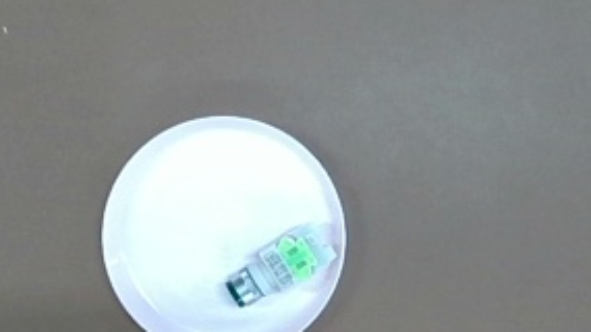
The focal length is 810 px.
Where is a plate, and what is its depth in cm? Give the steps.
Pixel: (216, 185)
Edges: (102, 237), (345, 237)
Size in pixels = 345 − 102 = 243 px
Actual size ≈ 18.4 cm
Distance from the camera = focal length × actual size / size in pixels = 810 × 18.4 / 243 = 61.3 cm
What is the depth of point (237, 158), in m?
0.611
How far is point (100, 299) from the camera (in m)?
0.630
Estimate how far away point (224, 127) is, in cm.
60.5
